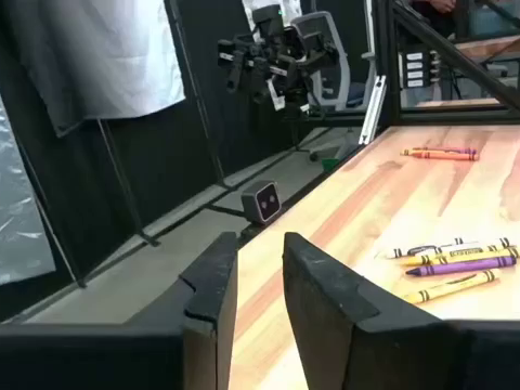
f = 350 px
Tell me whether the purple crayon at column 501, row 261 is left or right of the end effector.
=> Right.
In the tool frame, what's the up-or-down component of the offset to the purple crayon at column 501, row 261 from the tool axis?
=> 0.115 metres down.
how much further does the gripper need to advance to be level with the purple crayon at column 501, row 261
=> 0.181 metres.
